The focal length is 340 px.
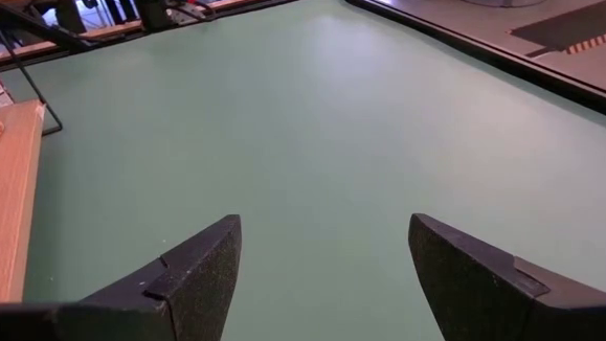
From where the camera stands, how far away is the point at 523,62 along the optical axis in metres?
0.419

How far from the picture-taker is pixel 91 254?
28.5 cm

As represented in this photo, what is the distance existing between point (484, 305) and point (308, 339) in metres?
0.166

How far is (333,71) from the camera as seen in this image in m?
0.484

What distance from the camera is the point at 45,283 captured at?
0.267 meters

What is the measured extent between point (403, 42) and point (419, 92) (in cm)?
15.1

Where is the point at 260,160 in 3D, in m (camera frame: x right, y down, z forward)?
(-0.044, -0.010, 0.356)

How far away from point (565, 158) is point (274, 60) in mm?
389

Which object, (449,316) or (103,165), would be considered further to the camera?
(103,165)

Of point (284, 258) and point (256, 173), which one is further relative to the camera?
point (256, 173)

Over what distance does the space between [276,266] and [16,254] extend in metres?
0.178

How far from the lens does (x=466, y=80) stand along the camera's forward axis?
0.435 metres

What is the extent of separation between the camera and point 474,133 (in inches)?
13.95

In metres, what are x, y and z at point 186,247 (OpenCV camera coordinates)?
(-0.027, 0.018, 0.081)

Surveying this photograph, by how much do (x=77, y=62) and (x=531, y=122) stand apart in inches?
27.35

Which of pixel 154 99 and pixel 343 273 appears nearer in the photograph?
pixel 343 273

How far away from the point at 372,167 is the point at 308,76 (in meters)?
0.205

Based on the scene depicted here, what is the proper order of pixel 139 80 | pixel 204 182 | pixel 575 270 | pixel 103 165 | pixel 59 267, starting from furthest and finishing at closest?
pixel 139 80
pixel 103 165
pixel 204 182
pixel 59 267
pixel 575 270

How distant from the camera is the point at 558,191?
28.6 cm

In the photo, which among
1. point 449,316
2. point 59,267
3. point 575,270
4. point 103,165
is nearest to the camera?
point 449,316

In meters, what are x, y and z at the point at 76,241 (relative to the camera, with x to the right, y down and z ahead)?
(-0.198, 0.062, 0.298)

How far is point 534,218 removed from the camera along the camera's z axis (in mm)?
269

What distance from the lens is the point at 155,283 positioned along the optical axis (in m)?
0.064
